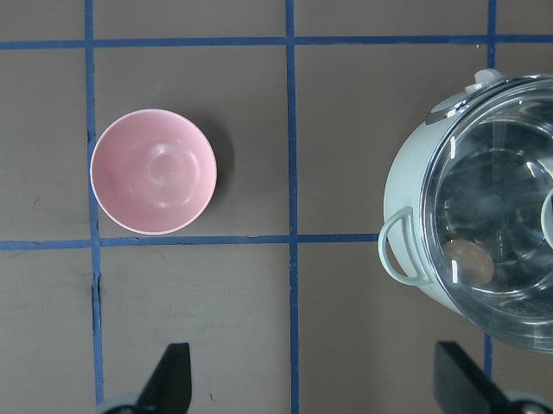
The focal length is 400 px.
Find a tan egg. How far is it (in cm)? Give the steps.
Location: (475, 271)
Opposite edges: (457, 239), (483, 283)
Size in pixels = √((483 - 457)² + (283 - 239)²) = 51 px
True size ≈ 5.3 cm
Depth = focal length · true size / size in pixels = 400 · 5.3 / 51 = 41.6 cm
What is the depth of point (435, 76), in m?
0.480
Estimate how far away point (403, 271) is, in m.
0.442
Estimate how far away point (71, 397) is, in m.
0.490
